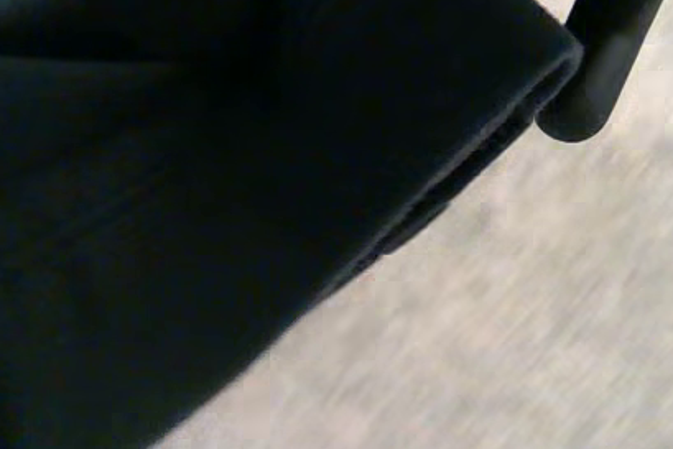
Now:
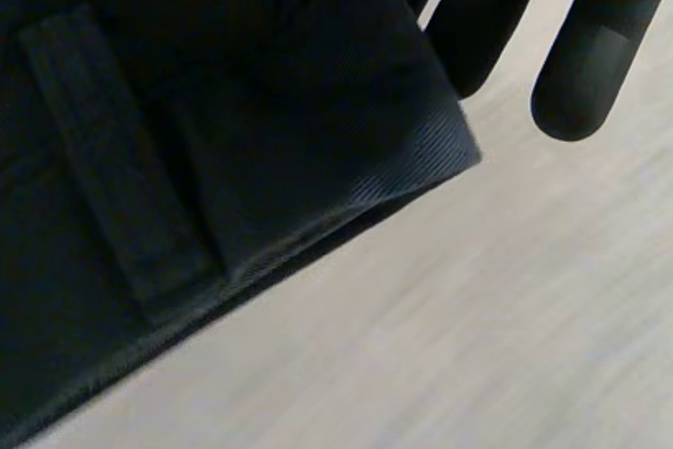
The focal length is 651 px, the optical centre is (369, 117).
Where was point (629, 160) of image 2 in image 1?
out of view
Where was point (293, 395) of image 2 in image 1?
[480, 435]
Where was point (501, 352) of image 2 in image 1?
[648, 376]
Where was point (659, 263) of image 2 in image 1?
out of view
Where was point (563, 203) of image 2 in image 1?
out of view
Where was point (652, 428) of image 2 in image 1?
out of view
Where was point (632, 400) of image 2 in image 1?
out of view
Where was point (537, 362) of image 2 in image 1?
out of view
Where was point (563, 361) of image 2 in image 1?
out of view
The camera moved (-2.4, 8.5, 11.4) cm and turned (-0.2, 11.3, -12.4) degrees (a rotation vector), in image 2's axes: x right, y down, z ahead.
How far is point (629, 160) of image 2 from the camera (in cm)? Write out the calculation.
Same point in image 1: out of view, so can't triangulate
Estimated depth ≈ 52.7 cm
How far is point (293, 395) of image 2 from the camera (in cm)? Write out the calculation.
Same point in image 1: (480, 435)
Lens distortion: small
Without the rotation = (480, 435) rotated by (0.2, -11.3, 12.4) degrees = (281, 434)
Shift in y = 434 - 395 = 39 px
Pixels from centre = 434 - 117 = 317 px
Depth = (focal length × move down - pixels from centre × move ahead) / shift = (651 × 8.5 - 317 × 11.4) / 39 = (5533.5 - 3613.8) / 39 = 1919.7 / 39 = 49.2 cm
